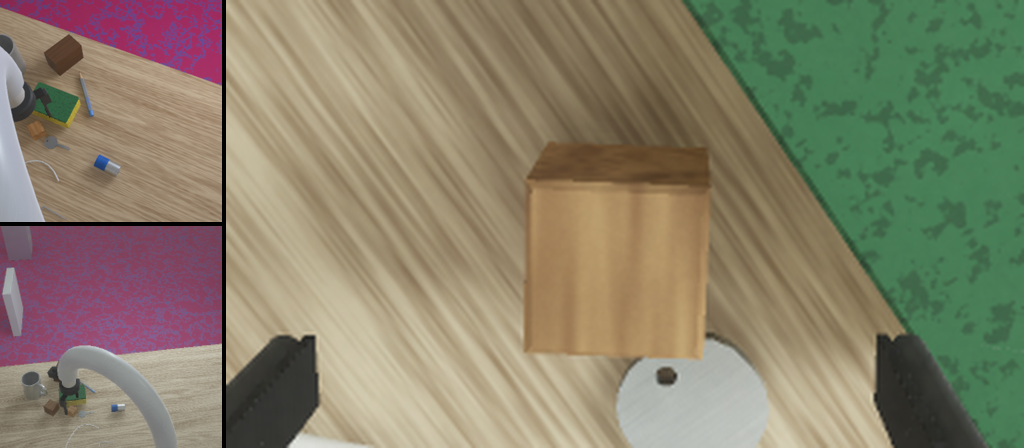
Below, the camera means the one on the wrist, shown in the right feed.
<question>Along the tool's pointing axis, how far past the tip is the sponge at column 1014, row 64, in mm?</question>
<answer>In the gripper's forward direction, the gap from the tips to the sponge at column 1014, row 64 measures 14 mm.</answer>
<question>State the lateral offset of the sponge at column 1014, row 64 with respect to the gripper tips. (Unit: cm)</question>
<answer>Measured sideways from the fingers, the position of the sponge at column 1014, row 64 is 5.7 cm to the right.</answer>
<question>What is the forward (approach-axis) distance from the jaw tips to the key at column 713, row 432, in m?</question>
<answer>The approach-axis offset between the TCP and the key at column 713, row 432 is 0.051 m.</answer>
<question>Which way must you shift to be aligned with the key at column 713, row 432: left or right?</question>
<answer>With respect to the fingers, the key at column 713, row 432 is located on the right.</answer>
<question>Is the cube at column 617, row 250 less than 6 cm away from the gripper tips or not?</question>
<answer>Yes.</answer>
